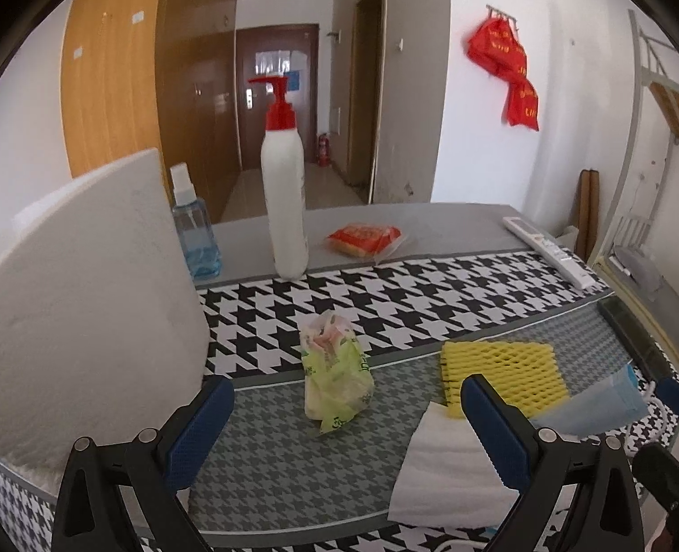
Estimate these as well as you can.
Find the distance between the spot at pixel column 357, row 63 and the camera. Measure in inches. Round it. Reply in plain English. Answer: The estimated depth of the spot at pixel column 357, row 63 from the camera is 78 inches.
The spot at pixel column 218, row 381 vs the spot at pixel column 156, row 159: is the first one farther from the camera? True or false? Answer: False
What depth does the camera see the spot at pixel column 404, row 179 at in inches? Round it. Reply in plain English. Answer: The spot at pixel column 404, row 179 lies at roughly 61 inches from the camera.
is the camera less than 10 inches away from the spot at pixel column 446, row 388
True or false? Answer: True
